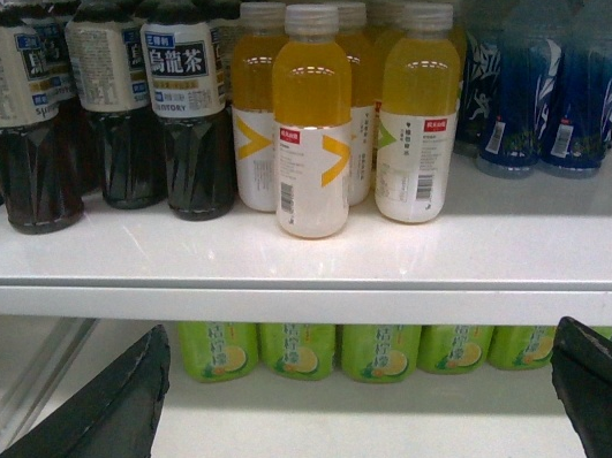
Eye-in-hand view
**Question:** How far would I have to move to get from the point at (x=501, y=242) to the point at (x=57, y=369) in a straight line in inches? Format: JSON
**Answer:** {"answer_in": 23.5}

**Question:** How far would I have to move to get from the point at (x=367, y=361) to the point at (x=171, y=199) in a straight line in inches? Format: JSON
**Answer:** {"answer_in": 12.2}

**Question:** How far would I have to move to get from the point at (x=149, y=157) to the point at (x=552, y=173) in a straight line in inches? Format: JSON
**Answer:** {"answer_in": 17.7}

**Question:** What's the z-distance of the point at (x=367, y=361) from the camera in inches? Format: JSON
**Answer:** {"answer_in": 22.4}

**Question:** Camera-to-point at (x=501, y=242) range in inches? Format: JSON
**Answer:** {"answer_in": 15.9}

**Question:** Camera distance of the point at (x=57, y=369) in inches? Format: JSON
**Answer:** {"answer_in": 25.1}

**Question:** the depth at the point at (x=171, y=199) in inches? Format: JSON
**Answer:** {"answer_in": 17.2}

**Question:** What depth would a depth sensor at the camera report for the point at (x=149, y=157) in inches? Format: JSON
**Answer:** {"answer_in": 17.7}

